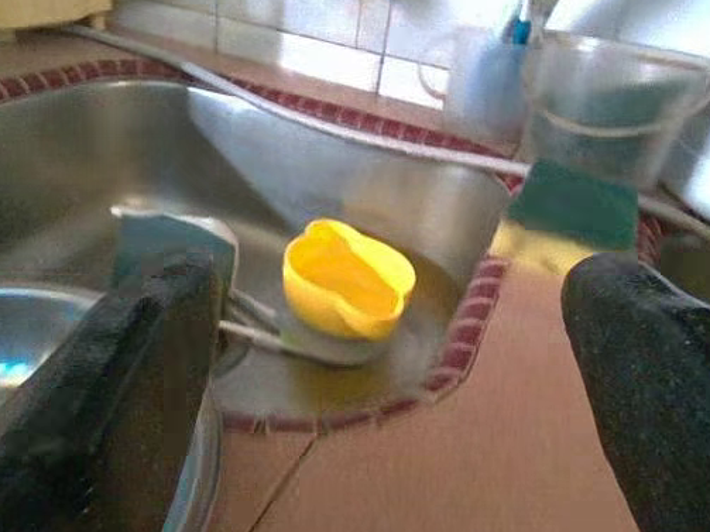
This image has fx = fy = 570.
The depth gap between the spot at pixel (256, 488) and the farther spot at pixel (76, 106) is 13 inches.
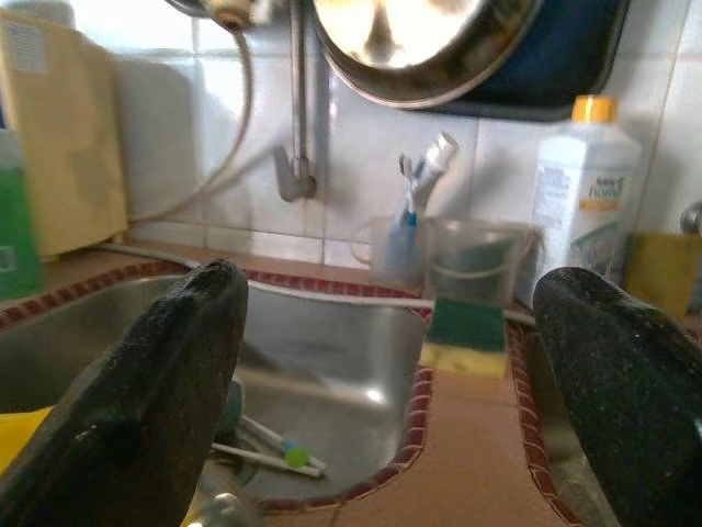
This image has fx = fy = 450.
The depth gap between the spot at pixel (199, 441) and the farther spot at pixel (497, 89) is 16 inches.
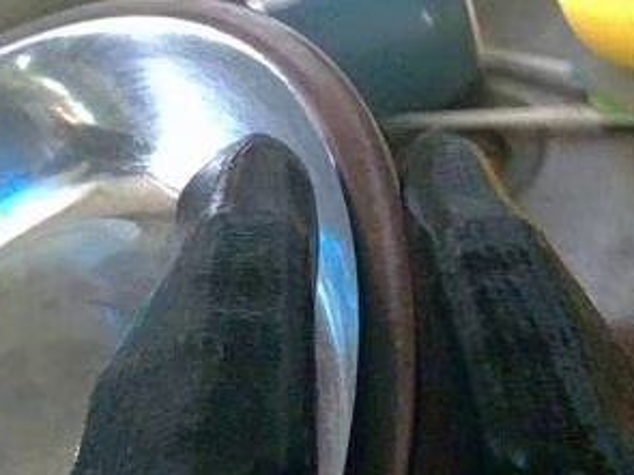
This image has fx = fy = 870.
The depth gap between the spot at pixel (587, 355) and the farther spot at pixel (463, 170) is 1 inch.
